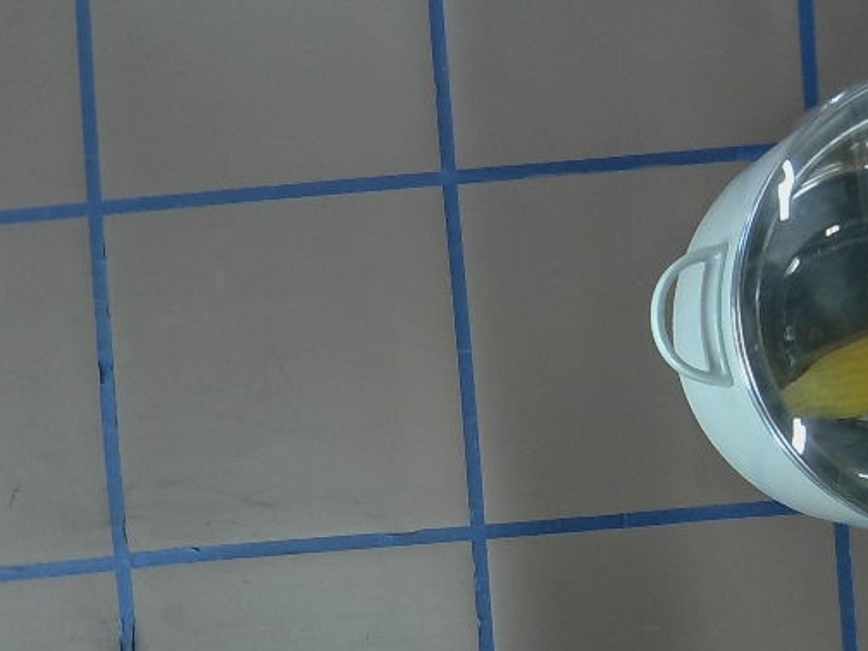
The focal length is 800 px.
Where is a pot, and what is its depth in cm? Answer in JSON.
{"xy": [710, 414], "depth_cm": 46.4}
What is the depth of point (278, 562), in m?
0.532
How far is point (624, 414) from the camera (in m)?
0.528
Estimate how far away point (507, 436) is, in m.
0.530
